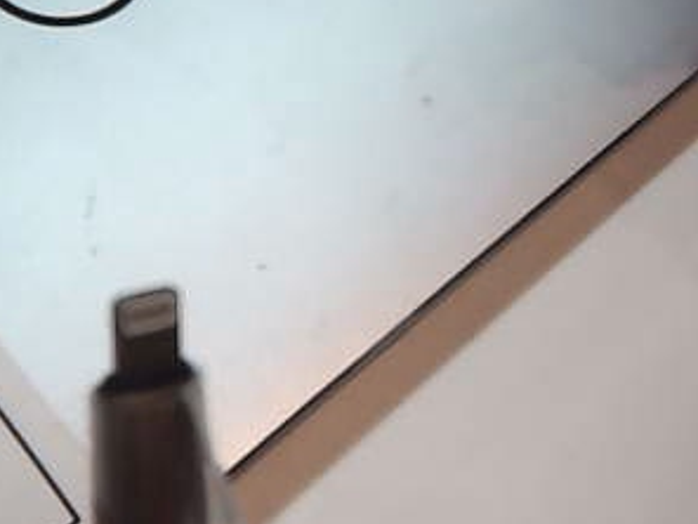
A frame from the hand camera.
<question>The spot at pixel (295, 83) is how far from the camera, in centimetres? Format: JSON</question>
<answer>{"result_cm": 23.3}</answer>
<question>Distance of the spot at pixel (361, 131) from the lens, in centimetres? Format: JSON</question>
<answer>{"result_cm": 23.2}</answer>
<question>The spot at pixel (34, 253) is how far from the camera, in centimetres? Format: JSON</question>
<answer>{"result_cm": 20.5}</answer>
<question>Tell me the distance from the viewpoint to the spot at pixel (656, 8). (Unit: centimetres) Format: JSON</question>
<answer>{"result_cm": 26.3}</answer>
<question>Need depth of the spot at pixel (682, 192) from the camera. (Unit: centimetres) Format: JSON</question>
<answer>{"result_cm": 26.5}</answer>
